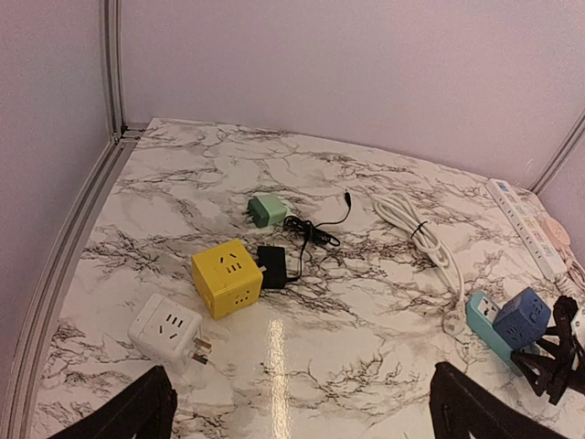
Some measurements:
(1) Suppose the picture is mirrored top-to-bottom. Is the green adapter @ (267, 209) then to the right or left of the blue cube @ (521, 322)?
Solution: left
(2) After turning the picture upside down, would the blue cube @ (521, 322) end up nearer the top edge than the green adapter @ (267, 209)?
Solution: yes
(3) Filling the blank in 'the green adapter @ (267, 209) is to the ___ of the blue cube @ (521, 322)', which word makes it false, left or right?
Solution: right
